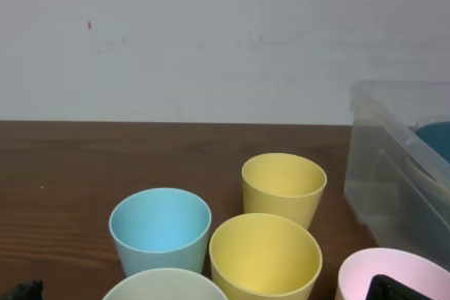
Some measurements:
For 'the gripper does not have the pink cup near 411,269 on its ___ side' to be accurate in the camera view, which word goes in the blank, left or right?
Left.
If the gripper visits the pink cup near 411,269 and then comes home, is the outward part of the trip rightward as seen from the wrist camera?
Yes.
